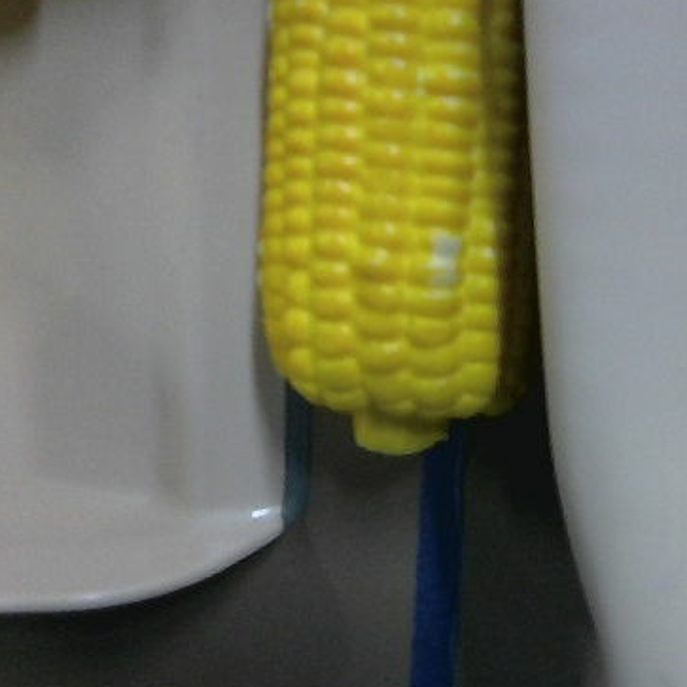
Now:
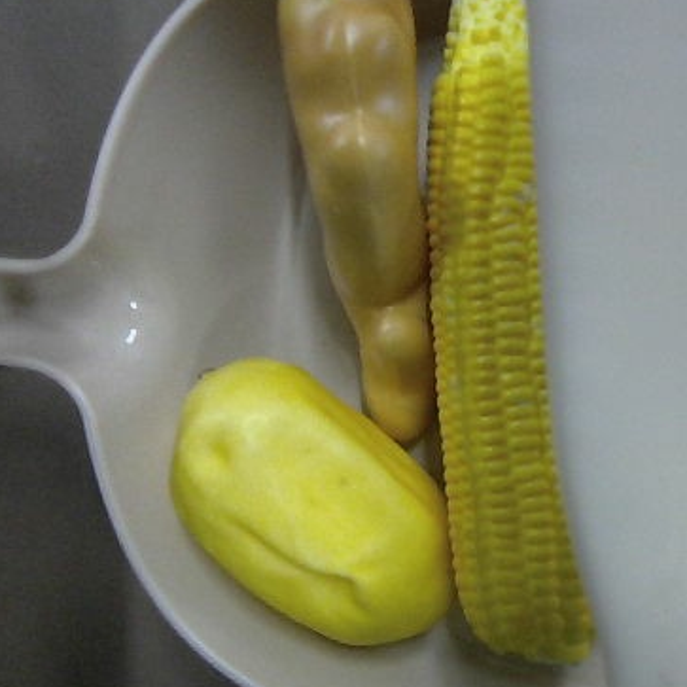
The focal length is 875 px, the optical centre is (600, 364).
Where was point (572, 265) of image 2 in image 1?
moved
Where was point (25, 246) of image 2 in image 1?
out of view
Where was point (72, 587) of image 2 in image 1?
out of view
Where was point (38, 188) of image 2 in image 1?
out of view
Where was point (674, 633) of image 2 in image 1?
moved
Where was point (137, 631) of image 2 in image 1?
out of view
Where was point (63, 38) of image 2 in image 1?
out of view
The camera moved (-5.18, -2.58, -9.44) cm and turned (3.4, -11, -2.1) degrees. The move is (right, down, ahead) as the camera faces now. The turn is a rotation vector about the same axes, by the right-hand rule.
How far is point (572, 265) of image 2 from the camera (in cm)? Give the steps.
In image 1: it moved, so can't triangulate
Depth ≈ 11.4 cm
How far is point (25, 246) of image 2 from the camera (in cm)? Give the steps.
In image 1: out of view, so can't triangulate
Depth ≈ 31.0 cm
